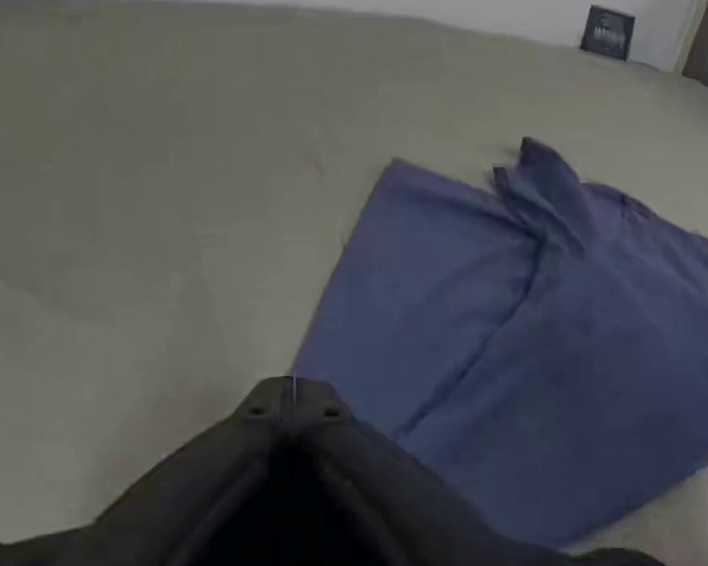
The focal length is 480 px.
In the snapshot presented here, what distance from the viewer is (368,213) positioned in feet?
1.42

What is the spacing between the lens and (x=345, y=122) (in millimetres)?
556

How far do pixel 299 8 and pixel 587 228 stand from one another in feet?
2.65

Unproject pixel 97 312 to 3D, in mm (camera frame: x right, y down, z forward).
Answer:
(-179, 27, 309)

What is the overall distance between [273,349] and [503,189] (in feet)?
0.98

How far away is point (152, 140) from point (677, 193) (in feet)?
2.28

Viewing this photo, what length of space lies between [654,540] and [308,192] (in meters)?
0.41

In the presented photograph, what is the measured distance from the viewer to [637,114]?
79.1 cm

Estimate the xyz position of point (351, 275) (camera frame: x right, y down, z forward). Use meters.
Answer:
(-0.002, -0.006, 0.381)

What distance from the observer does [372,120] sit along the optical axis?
1.874 ft

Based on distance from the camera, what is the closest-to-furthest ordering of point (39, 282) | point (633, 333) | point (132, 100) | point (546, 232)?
1. point (39, 282)
2. point (633, 333)
3. point (546, 232)
4. point (132, 100)

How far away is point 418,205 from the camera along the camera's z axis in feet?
1.48

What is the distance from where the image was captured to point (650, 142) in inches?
27.68

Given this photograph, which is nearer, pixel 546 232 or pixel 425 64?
pixel 546 232

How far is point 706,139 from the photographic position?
0.78 metres

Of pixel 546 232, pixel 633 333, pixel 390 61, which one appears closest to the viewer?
pixel 633 333

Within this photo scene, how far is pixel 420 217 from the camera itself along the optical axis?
1.443 ft

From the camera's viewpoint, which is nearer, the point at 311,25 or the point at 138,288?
the point at 138,288

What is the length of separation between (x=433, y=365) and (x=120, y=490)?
0.712 ft

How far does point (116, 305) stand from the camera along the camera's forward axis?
31.8cm

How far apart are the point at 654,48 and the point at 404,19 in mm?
867

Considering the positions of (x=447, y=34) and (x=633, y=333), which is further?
(x=447, y=34)

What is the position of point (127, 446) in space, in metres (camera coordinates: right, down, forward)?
(-0.127, 0.101, 0.255)
